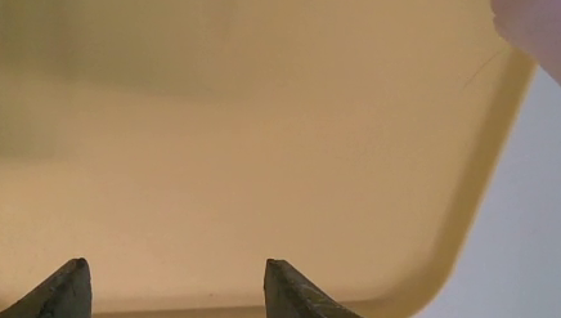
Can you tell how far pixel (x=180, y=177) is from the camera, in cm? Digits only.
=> 19.9
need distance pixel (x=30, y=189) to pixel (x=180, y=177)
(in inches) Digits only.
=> 2.1
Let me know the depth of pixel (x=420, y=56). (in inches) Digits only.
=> 9.4
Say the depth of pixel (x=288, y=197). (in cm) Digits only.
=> 22.8
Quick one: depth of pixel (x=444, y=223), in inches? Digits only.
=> 11.1
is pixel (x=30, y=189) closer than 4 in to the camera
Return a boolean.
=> False
